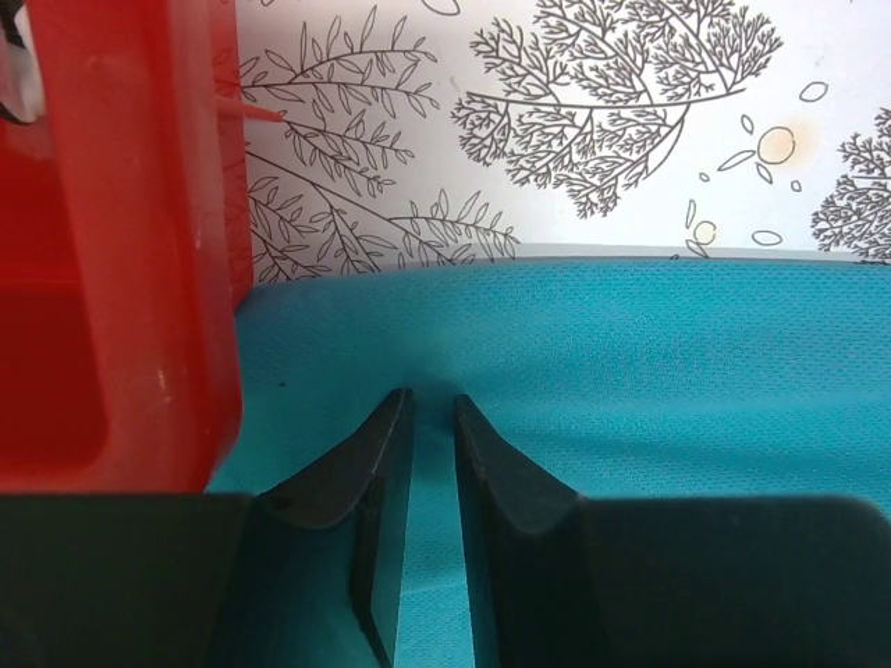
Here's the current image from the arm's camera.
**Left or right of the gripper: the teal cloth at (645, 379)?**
right

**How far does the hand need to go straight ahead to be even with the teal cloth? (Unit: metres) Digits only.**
0.005

